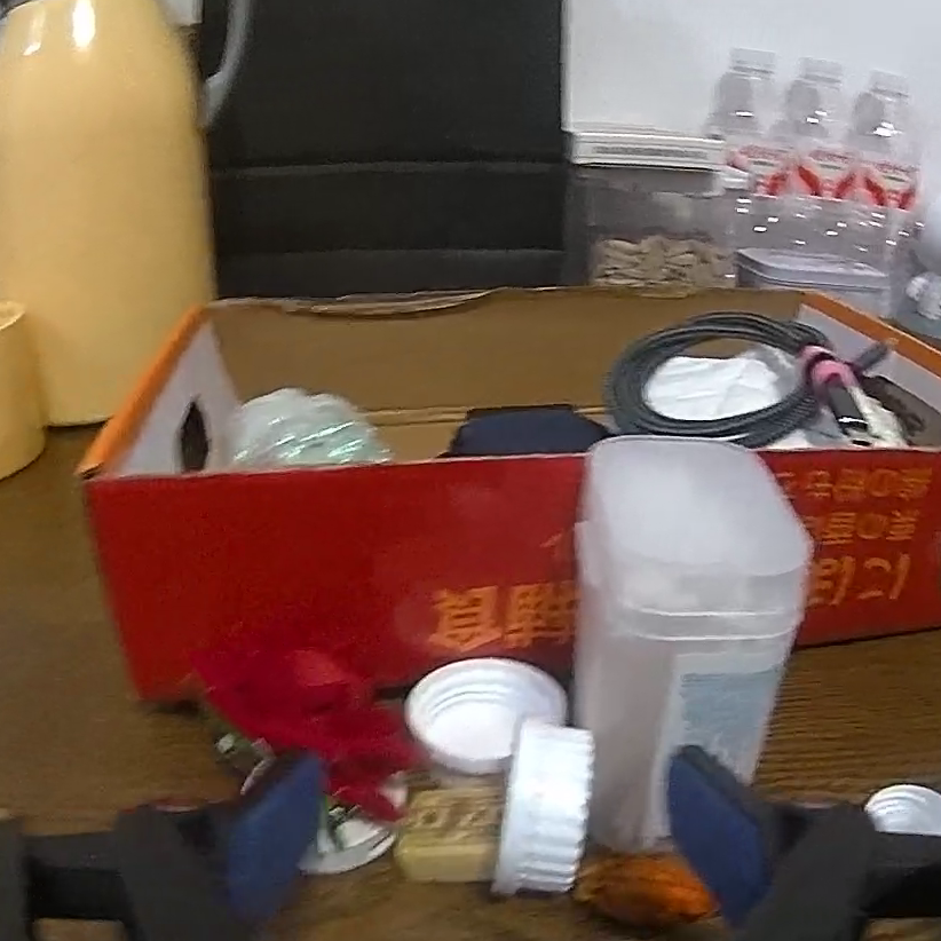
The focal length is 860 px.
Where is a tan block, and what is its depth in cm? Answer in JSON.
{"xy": [448, 823], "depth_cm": 18.8}
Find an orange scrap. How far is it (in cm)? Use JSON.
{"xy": [646, 898], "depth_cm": 17.5}
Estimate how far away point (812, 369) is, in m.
0.293
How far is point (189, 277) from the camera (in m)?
0.458
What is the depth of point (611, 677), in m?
0.178
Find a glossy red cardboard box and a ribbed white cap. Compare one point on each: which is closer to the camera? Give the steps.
Glossy red cardboard box: at (317, 567), depth ≈ 21.5 cm
Ribbed white cap: at (545, 807), depth ≈ 16.7 cm
Comparison: 16.7 < 21.5
Closer: ribbed white cap
